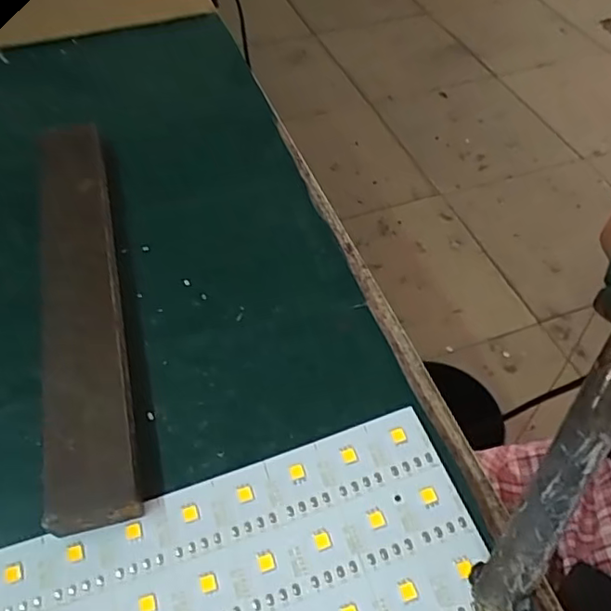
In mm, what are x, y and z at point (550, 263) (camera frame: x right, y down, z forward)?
(559, -96, 1384)

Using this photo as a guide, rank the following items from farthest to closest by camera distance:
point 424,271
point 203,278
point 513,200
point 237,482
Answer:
point 513,200 → point 424,271 → point 203,278 → point 237,482

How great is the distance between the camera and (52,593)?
0.188 metres

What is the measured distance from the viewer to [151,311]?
0.256 m

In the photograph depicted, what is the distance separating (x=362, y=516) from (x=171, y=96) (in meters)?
0.259

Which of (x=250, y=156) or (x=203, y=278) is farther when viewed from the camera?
(x=250, y=156)

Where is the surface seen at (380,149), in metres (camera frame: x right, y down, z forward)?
(0.198, -0.414, 1.598)

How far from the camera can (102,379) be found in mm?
221

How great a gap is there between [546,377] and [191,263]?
1.072 m

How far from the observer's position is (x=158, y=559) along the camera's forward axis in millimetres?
196

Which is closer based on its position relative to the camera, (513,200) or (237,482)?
(237,482)

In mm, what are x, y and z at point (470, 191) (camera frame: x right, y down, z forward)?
(424, -292, 1556)

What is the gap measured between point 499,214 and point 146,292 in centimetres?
139.6

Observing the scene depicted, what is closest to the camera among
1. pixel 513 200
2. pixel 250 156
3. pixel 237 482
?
pixel 237 482

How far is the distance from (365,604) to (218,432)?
0.078 meters

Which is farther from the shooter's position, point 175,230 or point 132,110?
point 132,110

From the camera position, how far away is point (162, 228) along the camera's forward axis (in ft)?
0.940

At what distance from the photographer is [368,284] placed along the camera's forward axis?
29.2 centimetres

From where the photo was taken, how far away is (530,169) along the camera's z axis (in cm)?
165.1

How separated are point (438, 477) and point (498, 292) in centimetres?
118.8

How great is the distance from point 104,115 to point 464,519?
0.919 ft

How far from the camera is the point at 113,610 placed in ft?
0.610

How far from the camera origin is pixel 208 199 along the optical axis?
0.988 feet
